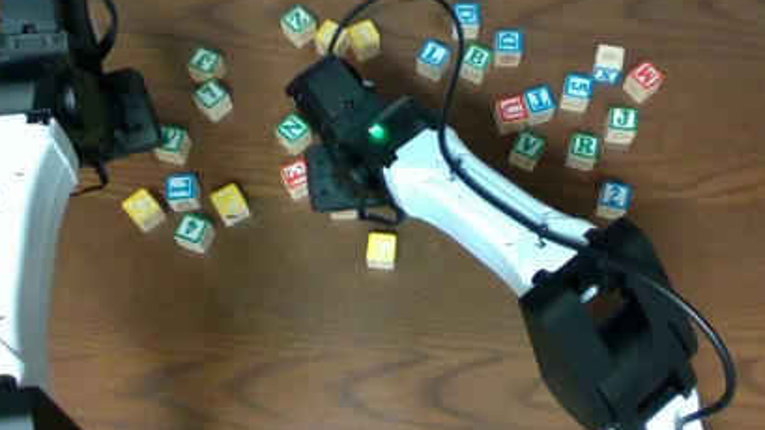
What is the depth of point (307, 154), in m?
0.84
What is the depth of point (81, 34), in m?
0.61
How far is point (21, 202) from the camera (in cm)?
48.0
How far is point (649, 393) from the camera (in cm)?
57.2
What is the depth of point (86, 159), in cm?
70.7
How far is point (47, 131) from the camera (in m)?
0.51
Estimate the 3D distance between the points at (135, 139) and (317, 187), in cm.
19.5
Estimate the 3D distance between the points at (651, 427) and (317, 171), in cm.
41.5
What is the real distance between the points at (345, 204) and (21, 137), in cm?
38.8
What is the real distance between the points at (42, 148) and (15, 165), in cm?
1.8
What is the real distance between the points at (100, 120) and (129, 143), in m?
0.13
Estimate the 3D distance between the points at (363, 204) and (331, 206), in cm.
3.2
